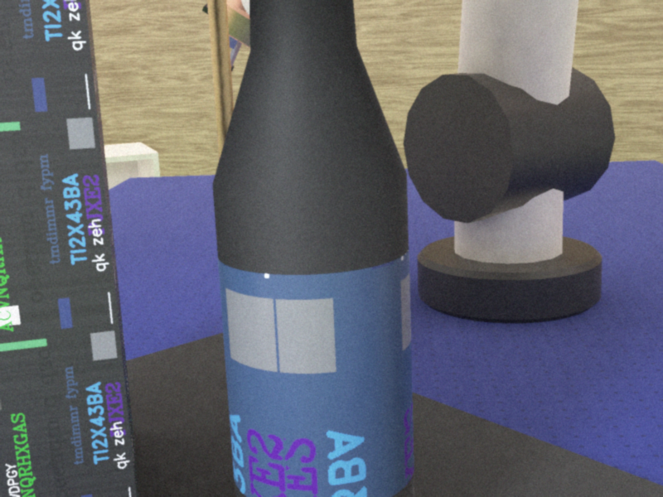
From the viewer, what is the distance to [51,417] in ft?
0.810

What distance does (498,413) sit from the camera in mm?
451

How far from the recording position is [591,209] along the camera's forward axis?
937 mm

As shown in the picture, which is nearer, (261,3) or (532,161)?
(261,3)

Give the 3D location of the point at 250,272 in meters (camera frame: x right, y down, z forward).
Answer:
(-0.023, 0.007, 0.257)

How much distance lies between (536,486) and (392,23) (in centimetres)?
285.3

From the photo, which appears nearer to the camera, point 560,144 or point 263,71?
point 263,71

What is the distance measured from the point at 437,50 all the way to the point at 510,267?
8.338 ft

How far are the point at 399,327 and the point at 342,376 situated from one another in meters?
0.024

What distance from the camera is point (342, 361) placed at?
0.258 m

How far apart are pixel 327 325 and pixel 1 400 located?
0.092m

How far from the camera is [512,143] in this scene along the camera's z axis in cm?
54.9

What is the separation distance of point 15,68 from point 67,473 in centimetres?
11.3

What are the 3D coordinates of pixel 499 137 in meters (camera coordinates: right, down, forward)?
(0.105, -0.070, 0.557)

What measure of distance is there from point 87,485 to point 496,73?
1.337ft

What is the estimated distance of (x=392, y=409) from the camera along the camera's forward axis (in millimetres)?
271

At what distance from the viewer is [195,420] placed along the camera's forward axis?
0.435m

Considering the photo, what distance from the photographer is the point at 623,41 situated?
9.123 feet

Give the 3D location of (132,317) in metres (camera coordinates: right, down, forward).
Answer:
(-0.143, 0.050, 0.636)

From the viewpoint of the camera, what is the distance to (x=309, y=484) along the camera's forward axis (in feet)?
0.874
